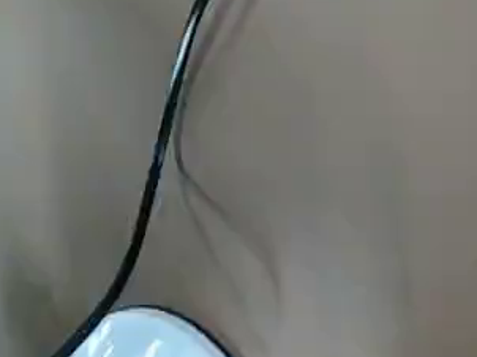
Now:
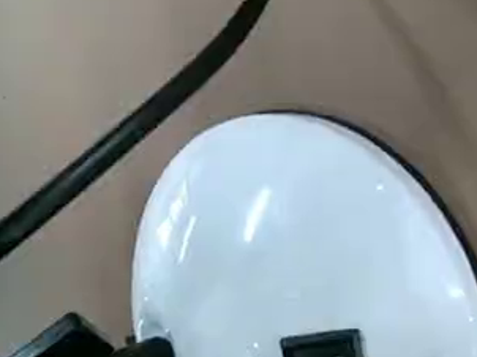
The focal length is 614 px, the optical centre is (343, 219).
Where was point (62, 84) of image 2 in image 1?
[7, 240]
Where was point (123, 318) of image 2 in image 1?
out of view
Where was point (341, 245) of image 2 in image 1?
out of view
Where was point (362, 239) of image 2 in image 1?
out of view
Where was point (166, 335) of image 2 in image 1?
out of view
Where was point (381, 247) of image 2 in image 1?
out of view
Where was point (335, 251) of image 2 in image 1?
out of view
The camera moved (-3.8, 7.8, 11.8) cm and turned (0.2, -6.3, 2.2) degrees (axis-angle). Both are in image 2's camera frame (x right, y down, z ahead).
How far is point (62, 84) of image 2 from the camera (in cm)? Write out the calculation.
Same point in image 1: (7, 240)
Lens distortion: small
Without the rotation = (7, 240) rotated by (-0.2, 6.3, -2.2) degrees = (91, 252)
Shift in y = 252 - 84 = 168 px
Pixels from centre = 252 - 219 = 33 px
Depth = (focal length * move down - pixels from centre * move ahead) / shift = (614 * 7.8 - 33 * 11.8) / 168 = (4789.2 - 389.4) / 168 = 4399.8 / 168 = 26.2 cm
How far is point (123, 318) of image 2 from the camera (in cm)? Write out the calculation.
Same point in image 1: out of view, so can't triangulate
Estimated depth ~ 25.9 cm
